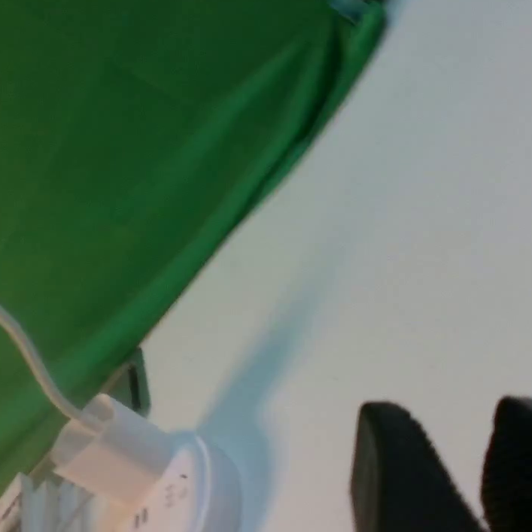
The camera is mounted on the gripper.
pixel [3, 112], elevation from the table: 23.6 cm
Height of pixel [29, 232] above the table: 15.7 cm
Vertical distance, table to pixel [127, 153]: 12.5 cm
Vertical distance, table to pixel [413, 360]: 0.0 cm
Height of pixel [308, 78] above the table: 3.3 cm
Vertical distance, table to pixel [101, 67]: 18.9 cm
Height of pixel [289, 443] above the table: 0.0 cm
